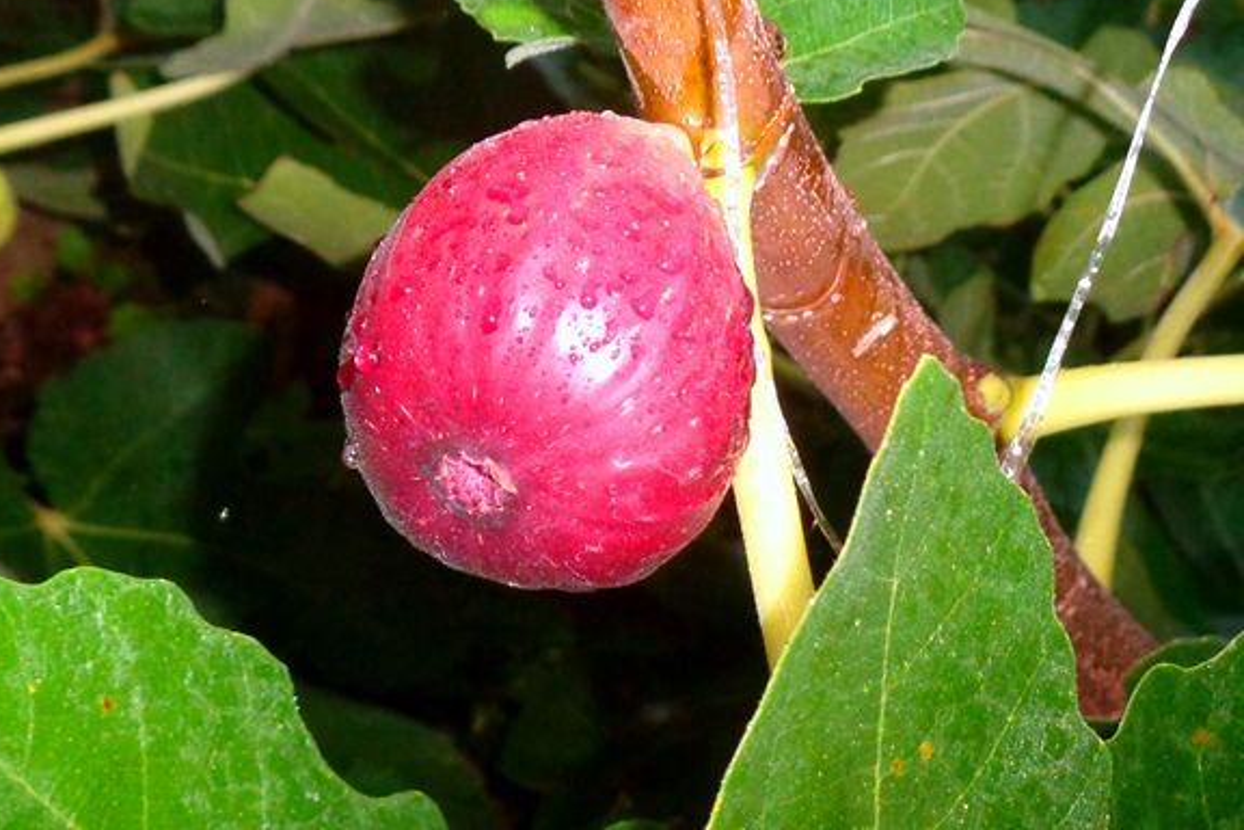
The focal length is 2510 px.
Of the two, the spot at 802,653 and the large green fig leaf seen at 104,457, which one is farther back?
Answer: It would be the large green fig leaf seen at 104,457.
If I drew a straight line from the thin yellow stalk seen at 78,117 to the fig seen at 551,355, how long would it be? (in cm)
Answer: It's about 26.2 cm.
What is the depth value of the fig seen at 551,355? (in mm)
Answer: It's 267 mm away.
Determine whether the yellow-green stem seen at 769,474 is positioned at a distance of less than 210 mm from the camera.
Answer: nope
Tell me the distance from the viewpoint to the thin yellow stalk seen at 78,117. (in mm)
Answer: It's about 507 mm away.
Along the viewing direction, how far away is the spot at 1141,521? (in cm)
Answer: That's 54.9 cm.
